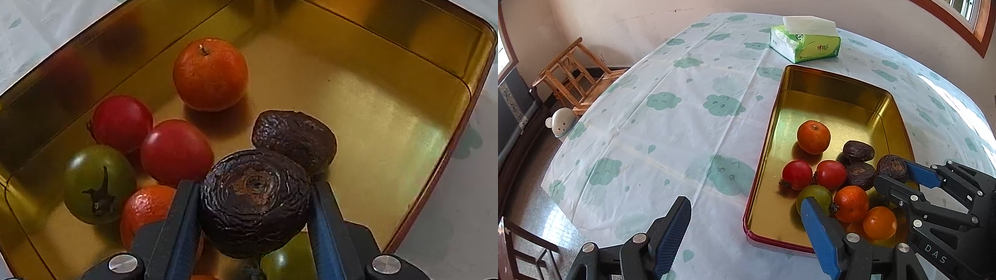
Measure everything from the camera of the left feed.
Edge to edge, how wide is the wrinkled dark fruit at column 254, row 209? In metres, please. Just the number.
0.036
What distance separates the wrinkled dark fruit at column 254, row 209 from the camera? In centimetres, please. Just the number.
10.6
